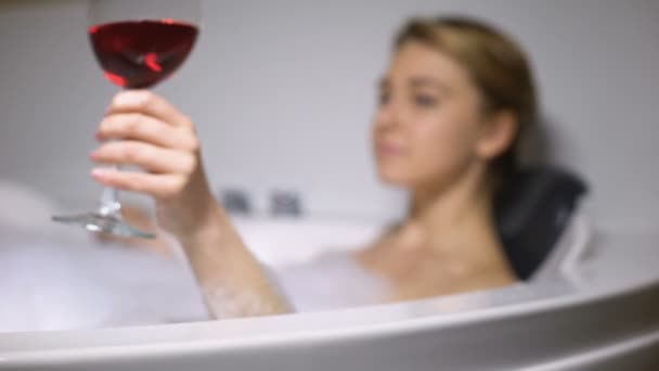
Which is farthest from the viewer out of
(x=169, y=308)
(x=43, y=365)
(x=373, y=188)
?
(x=373, y=188)

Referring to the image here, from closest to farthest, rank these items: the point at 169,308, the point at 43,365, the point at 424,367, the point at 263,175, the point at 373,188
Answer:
the point at 43,365, the point at 424,367, the point at 169,308, the point at 263,175, the point at 373,188

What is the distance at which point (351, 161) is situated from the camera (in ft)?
4.69

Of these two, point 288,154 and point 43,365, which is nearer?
point 43,365

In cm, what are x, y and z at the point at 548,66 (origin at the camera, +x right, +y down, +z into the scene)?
(45, -25, 129)

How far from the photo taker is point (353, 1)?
3.88ft

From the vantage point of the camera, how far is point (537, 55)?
129 cm

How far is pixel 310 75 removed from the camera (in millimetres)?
1131

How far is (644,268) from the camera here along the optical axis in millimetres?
704

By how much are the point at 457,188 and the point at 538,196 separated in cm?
15

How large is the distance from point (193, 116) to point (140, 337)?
8.5 inches

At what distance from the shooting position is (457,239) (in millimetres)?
1182

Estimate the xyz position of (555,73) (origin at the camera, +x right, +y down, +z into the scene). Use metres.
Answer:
(0.47, -0.23, 1.30)

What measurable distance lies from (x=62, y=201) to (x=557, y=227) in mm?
807

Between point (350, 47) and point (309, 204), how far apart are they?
358 millimetres

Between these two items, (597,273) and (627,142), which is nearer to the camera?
(597,273)

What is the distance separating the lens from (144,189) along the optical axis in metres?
0.51

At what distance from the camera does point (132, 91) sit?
49 centimetres

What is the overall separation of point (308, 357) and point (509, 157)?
937 mm

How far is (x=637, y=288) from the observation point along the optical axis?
61 centimetres

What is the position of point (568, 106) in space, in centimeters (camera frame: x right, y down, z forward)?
(50, -16, 131)

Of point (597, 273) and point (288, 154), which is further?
point (288, 154)

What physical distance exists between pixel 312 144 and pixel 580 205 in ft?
1.77
